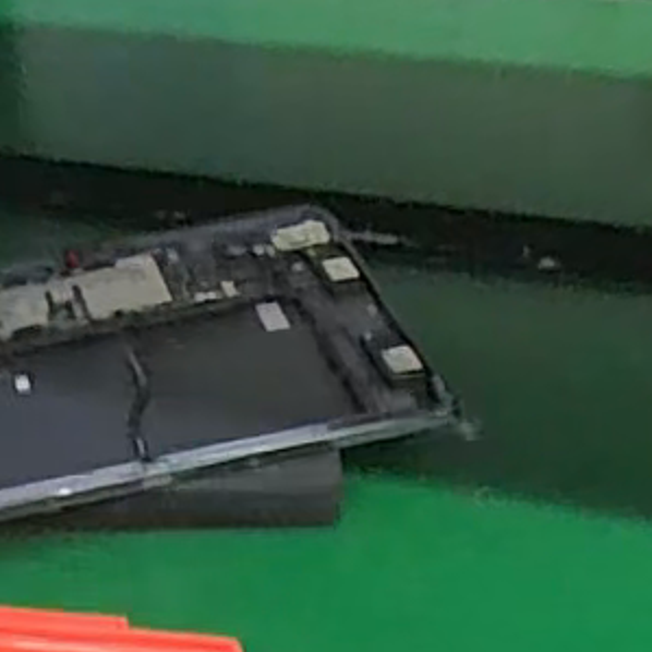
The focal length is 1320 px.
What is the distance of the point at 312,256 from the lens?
24.68 inches

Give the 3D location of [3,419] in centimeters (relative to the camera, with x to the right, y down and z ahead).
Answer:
(-13.1, 3.8, 52.6)

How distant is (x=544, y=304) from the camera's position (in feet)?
2.101

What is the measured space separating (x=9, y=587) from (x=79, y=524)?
3.6 centimetres

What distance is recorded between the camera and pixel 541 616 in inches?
19.70

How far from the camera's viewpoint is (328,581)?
1.644 ft

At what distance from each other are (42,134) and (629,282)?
561mm

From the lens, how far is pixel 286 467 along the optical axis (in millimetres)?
511

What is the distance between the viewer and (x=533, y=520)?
534 millimetres

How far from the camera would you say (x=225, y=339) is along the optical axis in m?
0.577

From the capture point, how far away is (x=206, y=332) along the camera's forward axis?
1.905ft

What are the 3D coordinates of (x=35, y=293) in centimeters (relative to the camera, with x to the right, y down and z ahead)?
(-13.2, -1.5, 59.4)

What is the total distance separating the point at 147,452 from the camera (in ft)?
1.690

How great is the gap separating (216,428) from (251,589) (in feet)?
0.235

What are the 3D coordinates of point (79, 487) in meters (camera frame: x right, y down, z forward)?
(-0.094, 0.061, 0.495)
